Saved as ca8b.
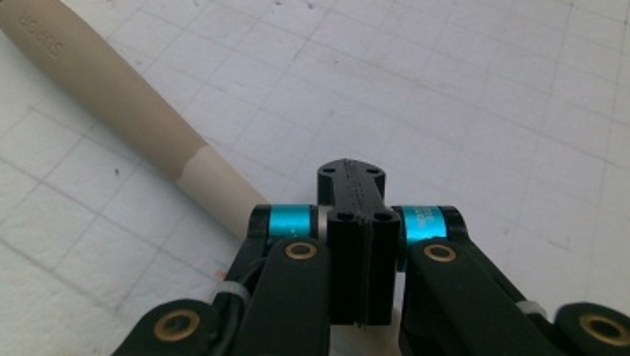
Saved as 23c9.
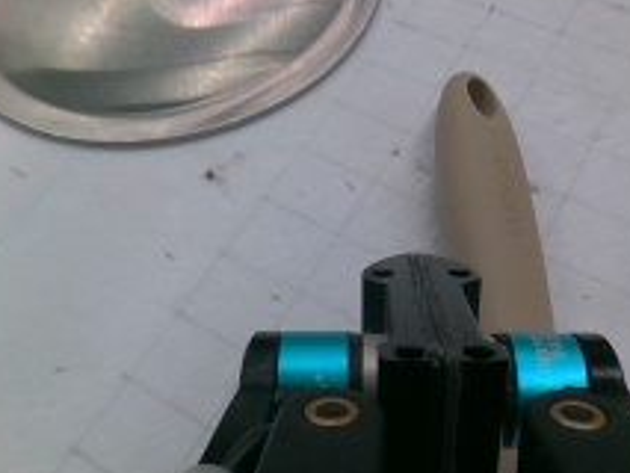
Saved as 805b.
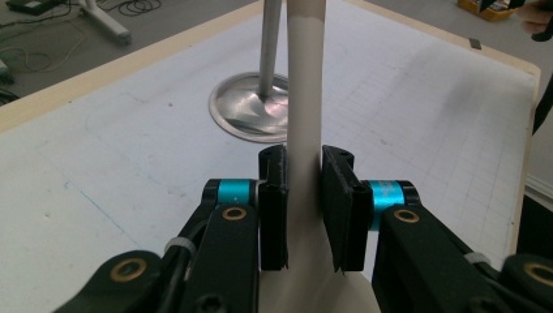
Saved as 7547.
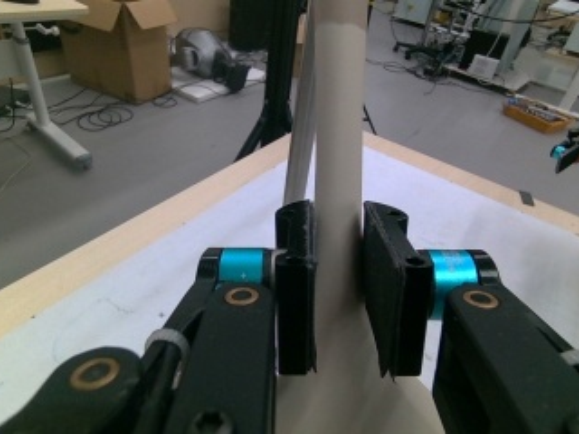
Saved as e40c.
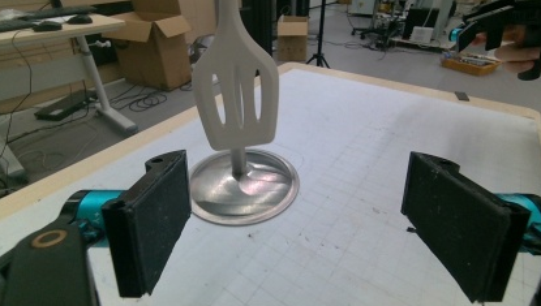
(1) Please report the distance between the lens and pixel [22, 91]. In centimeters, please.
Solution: Roughly 147.4 centimetres.
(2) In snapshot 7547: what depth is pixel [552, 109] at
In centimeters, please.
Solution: 299.2 centimetres, roughly.
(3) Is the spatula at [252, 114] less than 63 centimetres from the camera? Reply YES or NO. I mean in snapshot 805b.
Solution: YES
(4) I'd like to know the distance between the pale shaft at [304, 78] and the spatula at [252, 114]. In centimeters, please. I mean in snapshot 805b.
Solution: Looks like 27.6 centimetres.
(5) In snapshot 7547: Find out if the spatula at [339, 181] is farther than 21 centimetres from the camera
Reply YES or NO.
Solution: NO
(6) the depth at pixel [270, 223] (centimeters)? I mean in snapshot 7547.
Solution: Somewhere near 55.2 centimetres.
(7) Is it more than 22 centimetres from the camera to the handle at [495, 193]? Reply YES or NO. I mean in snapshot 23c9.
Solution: NO
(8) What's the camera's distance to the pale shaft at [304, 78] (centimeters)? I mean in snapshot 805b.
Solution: Depth: 9.6 centimetres.
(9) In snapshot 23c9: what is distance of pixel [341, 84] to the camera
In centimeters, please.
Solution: That's 19.9 centimetres.
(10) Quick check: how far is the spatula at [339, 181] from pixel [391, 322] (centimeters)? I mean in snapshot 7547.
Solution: About 3.5 centimetres.
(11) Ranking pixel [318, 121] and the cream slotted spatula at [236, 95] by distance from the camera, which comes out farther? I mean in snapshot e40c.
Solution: It's pixel [318, 121].
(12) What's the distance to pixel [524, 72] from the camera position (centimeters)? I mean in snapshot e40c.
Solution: That's 38.1 centimetres.
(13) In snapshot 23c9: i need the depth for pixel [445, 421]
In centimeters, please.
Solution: 6.9 centimetres, roughly.
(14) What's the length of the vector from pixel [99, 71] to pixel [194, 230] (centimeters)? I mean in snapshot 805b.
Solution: It comes to 43.6 centimetres.
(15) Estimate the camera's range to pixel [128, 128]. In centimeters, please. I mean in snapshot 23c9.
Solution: Around 19.3 centimetres.
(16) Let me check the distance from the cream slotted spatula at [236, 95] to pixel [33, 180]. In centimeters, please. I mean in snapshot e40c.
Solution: Close to 154.5 centimetres.
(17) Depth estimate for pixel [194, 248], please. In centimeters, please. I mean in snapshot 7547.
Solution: That's 49.4 centimetres.
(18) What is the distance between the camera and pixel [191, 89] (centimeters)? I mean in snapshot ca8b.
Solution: Around 13.8 centimetres.
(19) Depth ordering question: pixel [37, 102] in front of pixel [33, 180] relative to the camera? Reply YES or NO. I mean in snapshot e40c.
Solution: NO
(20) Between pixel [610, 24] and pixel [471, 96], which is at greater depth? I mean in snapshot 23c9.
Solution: Pixel [610, 24] is more distant.
